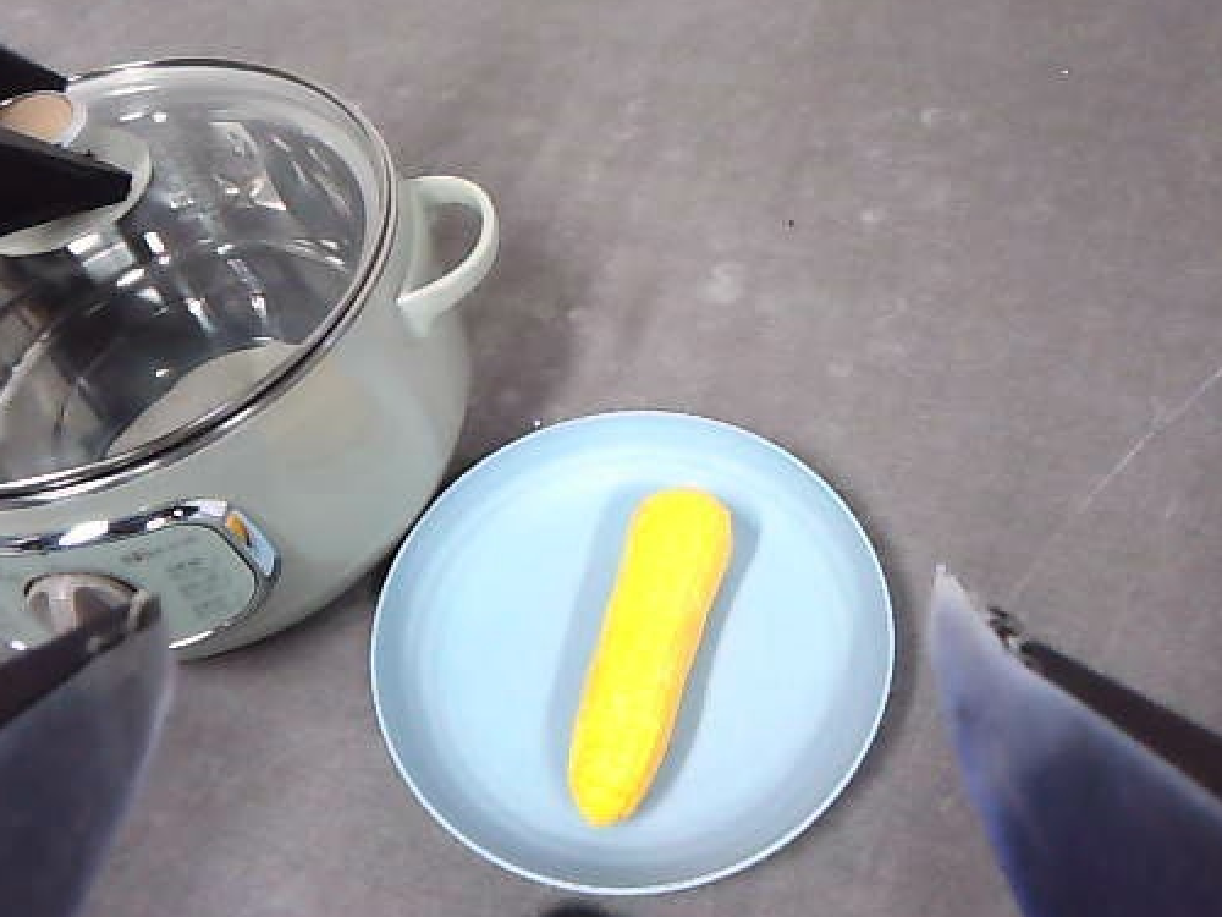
In image terms, which way, left or right, should the gripper shift to go from the lid over to the corn?
a: left
b: right

b

If the photo is flipped horizontally, on which side of the corn would the lid appear: left or right?
a: left
b: right

b

In top-left-origin pixel coordinates, is the y of the corn minus the y of the lid positive or negative?
a: positive
b: negative

a

